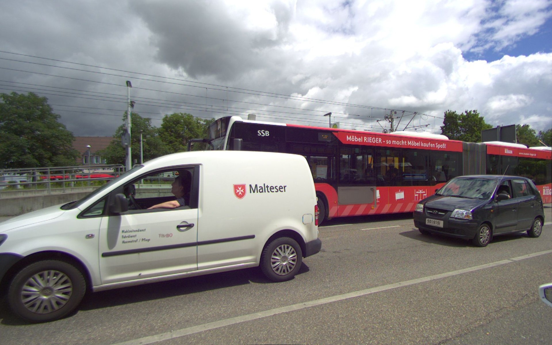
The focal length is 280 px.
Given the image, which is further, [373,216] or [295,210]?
[373,216]

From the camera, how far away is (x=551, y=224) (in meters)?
8.78

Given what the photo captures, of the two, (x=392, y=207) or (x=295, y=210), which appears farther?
(x=392, y=207)

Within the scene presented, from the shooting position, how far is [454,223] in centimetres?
617

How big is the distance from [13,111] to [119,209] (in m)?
29.7

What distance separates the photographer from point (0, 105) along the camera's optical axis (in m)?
23.1

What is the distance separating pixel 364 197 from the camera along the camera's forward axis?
8.93 meters

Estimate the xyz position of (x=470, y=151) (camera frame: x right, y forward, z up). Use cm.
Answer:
(781, 1151, 91)

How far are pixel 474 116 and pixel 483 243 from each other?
55.4m

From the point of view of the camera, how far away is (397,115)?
2515cm

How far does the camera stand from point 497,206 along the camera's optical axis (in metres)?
6.39

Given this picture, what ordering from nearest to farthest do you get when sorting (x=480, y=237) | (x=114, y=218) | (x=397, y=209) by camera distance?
(x=114, y=218), (x=480, y=237), (x=397, y=209)

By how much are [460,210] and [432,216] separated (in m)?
0.59

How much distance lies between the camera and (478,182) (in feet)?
27.8

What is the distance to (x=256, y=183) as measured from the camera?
154 inches

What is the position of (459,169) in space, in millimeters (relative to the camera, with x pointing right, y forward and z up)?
(7122, 11093, 193)

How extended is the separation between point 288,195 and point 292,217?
30 centimetres

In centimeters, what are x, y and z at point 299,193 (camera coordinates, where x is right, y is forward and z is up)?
(32, 417, -27)

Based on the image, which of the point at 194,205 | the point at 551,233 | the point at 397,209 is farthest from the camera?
the point at 397,209

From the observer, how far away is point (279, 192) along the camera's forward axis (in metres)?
4.01

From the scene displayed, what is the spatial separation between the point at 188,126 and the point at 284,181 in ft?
171

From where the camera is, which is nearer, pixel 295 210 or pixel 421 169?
pixel 295 210

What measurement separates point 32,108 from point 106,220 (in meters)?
30.4
